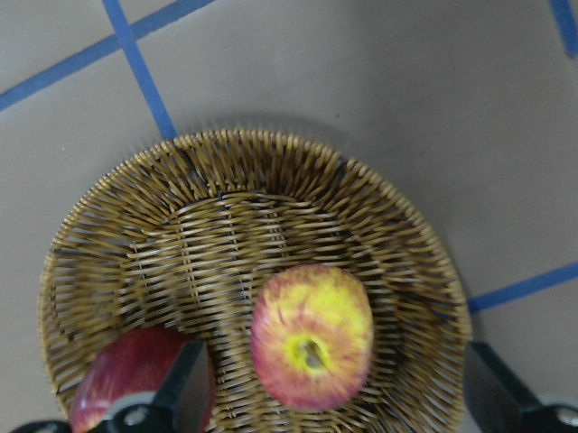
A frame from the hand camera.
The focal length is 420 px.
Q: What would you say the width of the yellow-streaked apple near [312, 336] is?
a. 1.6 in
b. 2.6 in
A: b.
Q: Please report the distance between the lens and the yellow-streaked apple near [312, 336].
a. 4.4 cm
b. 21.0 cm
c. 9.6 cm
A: b.
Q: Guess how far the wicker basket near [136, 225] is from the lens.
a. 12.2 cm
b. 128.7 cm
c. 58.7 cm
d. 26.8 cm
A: d.
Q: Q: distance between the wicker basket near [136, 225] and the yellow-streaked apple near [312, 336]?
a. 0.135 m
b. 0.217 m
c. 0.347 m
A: a.
